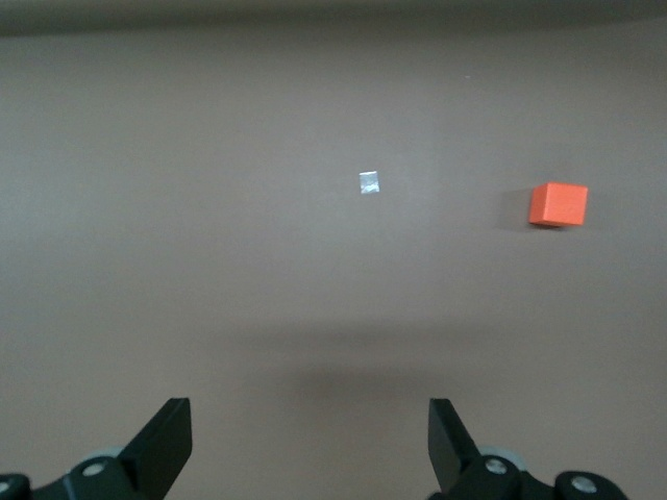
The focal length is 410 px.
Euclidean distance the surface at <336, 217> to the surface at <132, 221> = 29.7 centimeters.
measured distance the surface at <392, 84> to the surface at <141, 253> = 43.1 centimeters.
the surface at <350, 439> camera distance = 58.2 centimeters.
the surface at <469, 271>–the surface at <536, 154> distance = 18.1 centimeters.
